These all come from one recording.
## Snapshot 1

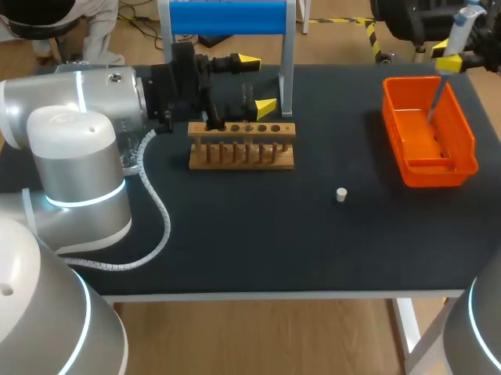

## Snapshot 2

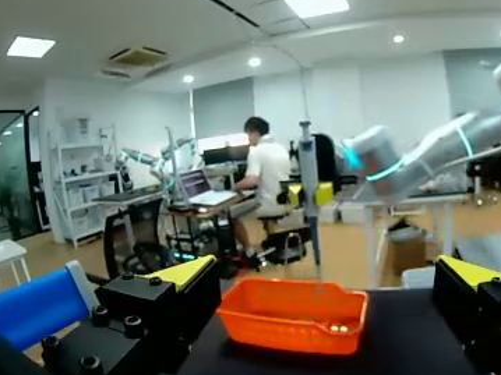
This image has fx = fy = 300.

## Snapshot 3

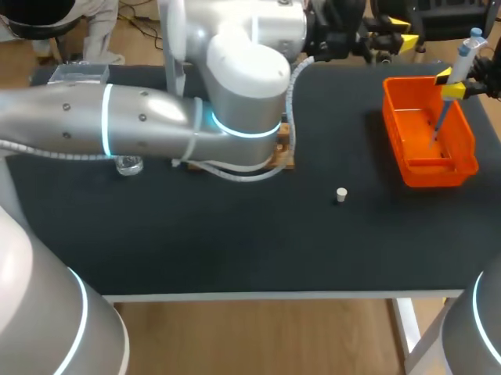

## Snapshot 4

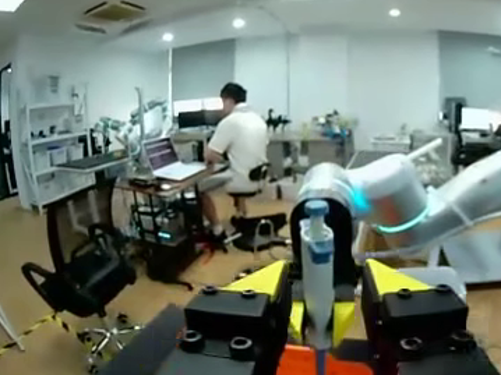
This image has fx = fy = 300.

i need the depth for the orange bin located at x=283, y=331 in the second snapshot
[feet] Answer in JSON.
{"result_ft": 1.6}
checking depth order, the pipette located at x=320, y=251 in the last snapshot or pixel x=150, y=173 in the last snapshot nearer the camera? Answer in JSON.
{"result": "pipette located at x=320, y=251 in the last snapshot"}
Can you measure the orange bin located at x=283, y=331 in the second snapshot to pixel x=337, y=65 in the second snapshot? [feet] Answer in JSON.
{"result_ft": 16.9}
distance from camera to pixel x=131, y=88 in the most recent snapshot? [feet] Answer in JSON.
{"result_ft": 17.3}
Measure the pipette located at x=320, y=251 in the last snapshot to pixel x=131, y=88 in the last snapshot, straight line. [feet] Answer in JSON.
{"result_ft": 19.5}
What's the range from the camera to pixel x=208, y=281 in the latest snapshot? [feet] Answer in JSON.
{"result_ft": 7.0}
